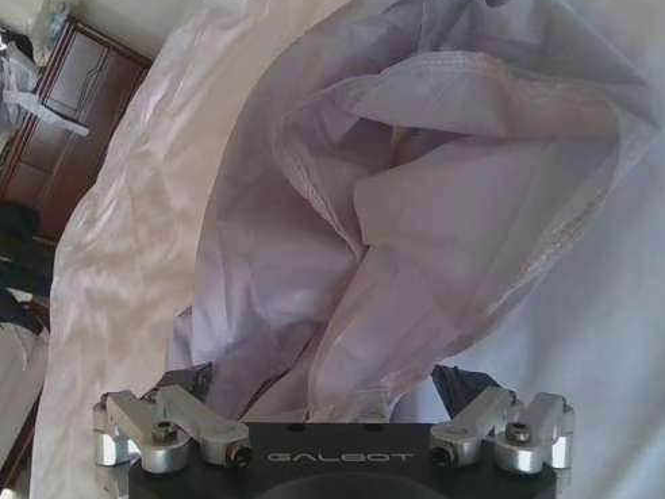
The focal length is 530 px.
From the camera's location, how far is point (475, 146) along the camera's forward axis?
0.221 m

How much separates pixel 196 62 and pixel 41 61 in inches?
83.57

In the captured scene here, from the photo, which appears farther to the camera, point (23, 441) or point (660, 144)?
point (23, 441)

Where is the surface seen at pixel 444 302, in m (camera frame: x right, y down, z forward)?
(0.043, 0.020, 0.207)

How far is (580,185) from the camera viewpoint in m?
0.187

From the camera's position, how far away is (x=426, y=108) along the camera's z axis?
0.778 feet

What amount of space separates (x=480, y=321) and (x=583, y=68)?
0.120 meters

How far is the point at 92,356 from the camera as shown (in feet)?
2.365

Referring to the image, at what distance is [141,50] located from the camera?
10.071ft

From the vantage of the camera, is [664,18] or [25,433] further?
[25,433]

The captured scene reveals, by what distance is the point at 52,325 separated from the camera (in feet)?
3.688

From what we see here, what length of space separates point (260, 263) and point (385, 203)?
70 millimetres

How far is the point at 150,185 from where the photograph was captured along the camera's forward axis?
83.7 centimetres

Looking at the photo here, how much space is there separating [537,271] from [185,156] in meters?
0.621

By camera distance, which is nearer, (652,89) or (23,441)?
(652,89)

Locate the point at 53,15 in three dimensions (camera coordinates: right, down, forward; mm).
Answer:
(-1331, -1119, 2433)

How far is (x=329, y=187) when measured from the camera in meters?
0.251
